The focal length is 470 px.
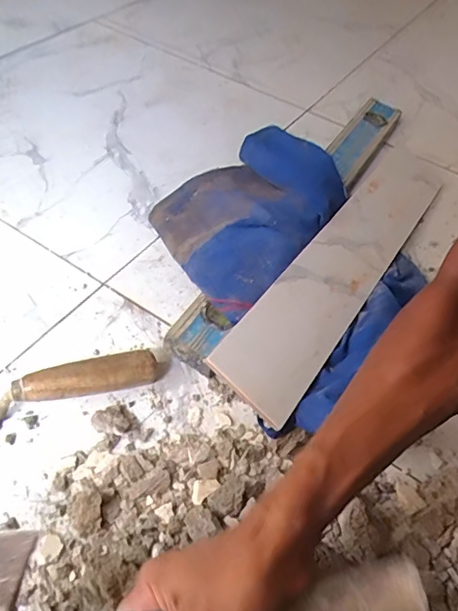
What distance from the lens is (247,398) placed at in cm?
42.6

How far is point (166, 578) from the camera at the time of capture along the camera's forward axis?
0.914 feet

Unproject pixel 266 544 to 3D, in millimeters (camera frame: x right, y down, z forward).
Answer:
(22, 139, 275)

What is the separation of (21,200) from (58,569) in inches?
17.31

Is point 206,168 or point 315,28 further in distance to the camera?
point 315,28

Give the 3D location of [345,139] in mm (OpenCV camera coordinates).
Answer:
(176, -251, 714)

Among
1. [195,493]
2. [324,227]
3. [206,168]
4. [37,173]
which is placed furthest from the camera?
[206,168]

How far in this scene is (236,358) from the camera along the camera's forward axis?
0.433 metres

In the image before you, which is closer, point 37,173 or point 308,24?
point 37,173

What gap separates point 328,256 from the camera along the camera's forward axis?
1.775ft

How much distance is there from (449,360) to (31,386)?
13.32 inches

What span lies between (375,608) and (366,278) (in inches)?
13.40

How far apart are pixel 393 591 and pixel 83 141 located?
2.198ft

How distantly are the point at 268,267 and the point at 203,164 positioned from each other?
289 mm

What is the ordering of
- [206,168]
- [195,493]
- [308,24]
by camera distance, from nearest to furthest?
[195,493] → [206,168] → [308,24]

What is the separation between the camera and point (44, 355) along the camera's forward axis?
1.572 ft

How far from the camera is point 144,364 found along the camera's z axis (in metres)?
0.447

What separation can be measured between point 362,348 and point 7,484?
34.4 cm

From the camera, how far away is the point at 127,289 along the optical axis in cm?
54.1

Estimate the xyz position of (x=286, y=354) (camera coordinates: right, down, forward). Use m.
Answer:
(0.056, 0.048, 0.460)

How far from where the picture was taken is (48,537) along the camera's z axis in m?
0.376

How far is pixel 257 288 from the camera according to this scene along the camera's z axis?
498 mm
